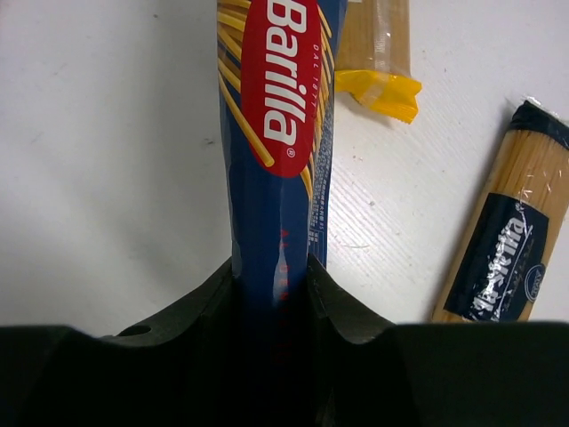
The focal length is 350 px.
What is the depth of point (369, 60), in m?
0.226
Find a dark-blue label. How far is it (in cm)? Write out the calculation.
Location: (500, 273)
Opposite edges: (467, 249), (542, 279)
Size in pixels = √((542 - 467)² + (279 - 249)²) = 81 px
Real size ≈ 6.6 cm
Depth = focal length · real size / size in pixels = 350 · 6.6 / 81 = 28.5 cm
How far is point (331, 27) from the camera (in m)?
0.142
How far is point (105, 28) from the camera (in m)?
0.214
